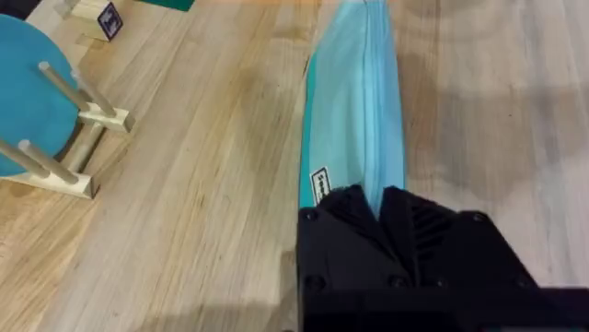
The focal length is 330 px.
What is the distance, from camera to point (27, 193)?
0.282 metres

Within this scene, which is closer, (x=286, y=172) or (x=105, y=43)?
(x=286, y=172)

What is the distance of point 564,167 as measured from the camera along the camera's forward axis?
303 mm

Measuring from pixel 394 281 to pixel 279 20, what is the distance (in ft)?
1.088

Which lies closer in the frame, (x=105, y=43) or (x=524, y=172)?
(x=524, y=172)

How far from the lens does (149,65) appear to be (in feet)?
1.134

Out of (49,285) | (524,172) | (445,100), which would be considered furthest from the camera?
(445,100)

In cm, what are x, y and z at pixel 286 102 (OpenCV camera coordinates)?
(-0.5, -6.5, 32.8)

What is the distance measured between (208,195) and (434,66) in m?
0.266

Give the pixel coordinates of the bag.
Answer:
(354, 101)

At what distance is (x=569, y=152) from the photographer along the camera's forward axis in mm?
310

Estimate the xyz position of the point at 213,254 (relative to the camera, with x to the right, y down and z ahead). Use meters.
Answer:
(-0.062, 0.066, 0.263)

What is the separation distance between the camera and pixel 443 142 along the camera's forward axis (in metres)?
0.313

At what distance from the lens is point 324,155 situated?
8.32 inches

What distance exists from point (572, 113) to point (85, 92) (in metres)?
0.459

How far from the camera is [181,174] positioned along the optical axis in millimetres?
292

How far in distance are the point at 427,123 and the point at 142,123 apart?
0.888 ft

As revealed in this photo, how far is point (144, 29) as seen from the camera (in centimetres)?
36.7
